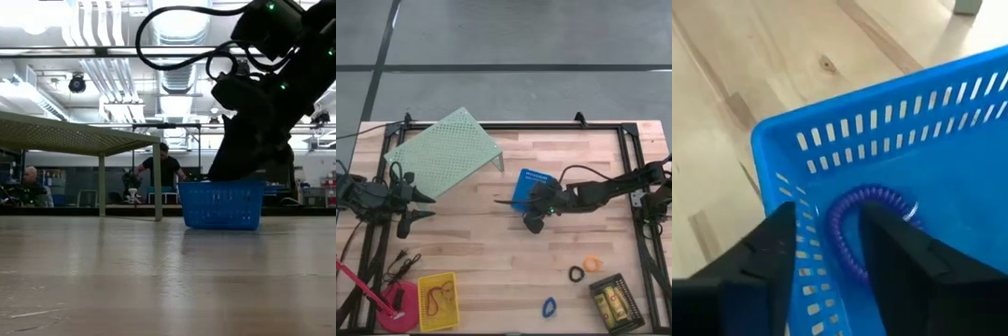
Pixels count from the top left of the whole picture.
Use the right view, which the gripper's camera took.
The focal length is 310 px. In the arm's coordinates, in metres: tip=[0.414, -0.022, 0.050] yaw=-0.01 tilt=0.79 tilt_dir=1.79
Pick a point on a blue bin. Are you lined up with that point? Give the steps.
Blue bin: at (956, 160)
Going straight down, the gripper lands at: (848, 242)
Offset right in the picture ~ 0.062 m
Offset up in the picture ~ 0.045 m
Picture right, in the arm's axes = (cos(yaw), sin(yaw)) = (cos(-0.01), sin(-0.01)) = (1.000, -0.010)
Picture up, in the arm's axes = (-sin(yaw), cos(yaw)) = (0.010, 1.000)
Move = offset right * picture right + offset up * picture up = 0.062 * (1.000, -0.010) + 0.045 * (0.010, 1.000) = (0.062, 0.044) m
Target = tip + move = (0.414, -0.022) + (0.062, 0.044) = (0.476, 0.022) m
Distance to move = sqrt(0.062**2 + 0.044**2) = 0.076 m
Lined up (within 0.02 m)? 0.076 >= 0.02, so no
